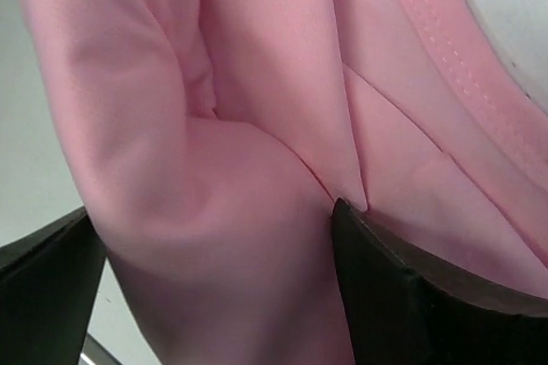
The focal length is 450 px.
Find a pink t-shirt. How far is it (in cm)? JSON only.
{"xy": [265, 52], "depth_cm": 13.7}
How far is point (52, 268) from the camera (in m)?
0.105
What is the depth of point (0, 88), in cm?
22.6
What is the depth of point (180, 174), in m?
0.116
